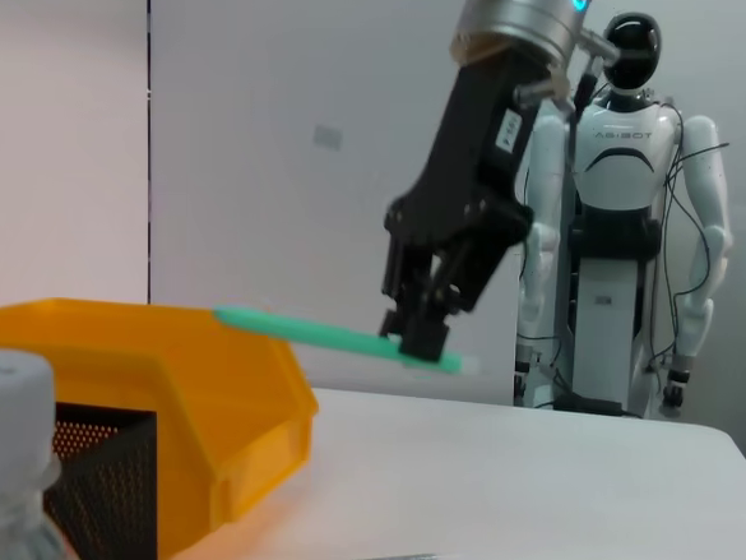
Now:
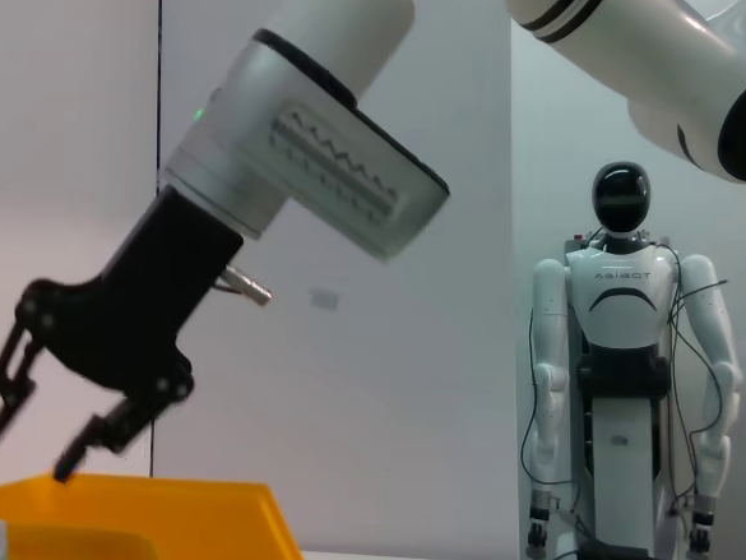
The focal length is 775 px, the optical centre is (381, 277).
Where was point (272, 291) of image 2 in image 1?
[272, 126]
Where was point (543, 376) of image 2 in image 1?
[534, 236]
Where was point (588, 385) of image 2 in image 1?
[578, 246]
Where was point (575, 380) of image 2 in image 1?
[566, 240]
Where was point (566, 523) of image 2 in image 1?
[545, 376]
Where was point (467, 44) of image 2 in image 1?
out of view
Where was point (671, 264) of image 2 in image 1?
[674, 125]
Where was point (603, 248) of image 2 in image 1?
[607, 105]
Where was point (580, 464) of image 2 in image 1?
[563, 322]
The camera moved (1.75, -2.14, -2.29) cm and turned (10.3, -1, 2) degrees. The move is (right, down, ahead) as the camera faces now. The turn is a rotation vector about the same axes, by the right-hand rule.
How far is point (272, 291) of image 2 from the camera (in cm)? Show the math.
Match in image 1: (272, 126)
Lens distortion: small
Corrected for the turn = (272, 126) rotated by (-10.3, 1, -2) degrees = (285, 271)
Parallax in y = 271 - 291 = -20 px
Pixels from centre = 271 - 277 = -6 px
Depth = (focal length * move down - pixels from centre * move ahead) / parallax = (775 * (-2.14) - (-6) * (-2.29)) / (-20) = (-1658.5 - 13.74) / (-20) = -1672.24 / (-20) = 83.6 cm
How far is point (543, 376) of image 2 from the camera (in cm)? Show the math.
Match in image 1: (534, 236)
Lens distortion: small
Corrected for the turn = (534, 236) rotated by (-10.3, 1, -2) degrees = (550, 370)
Parallax in x = 550 - 543 = 7 px, too small to triangulate
Estimated depth ≈ 228.5 cm
